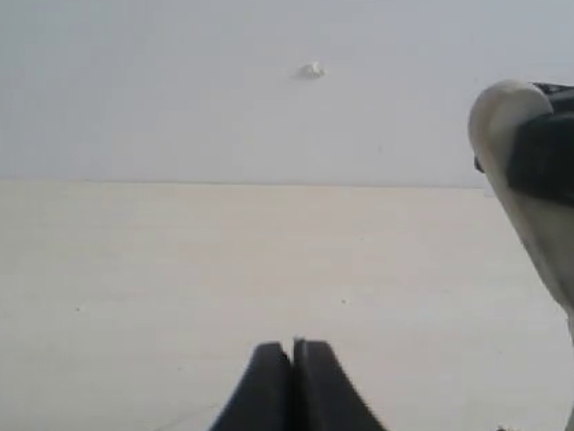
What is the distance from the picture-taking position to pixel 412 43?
65.6 centimetres

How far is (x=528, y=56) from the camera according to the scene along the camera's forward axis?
683mm

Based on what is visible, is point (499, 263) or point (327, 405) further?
point (499, 263)

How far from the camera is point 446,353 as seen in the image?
479 mm

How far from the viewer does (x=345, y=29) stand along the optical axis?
0.639m

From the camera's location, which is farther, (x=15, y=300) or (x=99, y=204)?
(x=99, y=204)

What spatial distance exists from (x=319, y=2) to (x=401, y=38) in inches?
3.56

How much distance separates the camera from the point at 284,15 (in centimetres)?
62.4

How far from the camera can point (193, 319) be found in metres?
0.487

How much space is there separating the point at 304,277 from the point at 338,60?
227 mm

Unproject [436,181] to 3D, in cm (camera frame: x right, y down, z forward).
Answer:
(16.6, -3.8, 74.7)

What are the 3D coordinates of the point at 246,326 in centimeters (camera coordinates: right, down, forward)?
(-2.9, 8.0, 48.6)

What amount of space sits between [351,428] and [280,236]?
0.530m

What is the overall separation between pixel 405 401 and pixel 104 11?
16.41 inches

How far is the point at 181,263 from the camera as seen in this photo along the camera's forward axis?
55.5cm

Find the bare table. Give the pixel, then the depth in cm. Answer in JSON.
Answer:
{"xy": [55, 323], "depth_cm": 46.8}

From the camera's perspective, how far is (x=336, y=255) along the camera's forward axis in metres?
0.592

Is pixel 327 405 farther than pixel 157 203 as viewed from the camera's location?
No
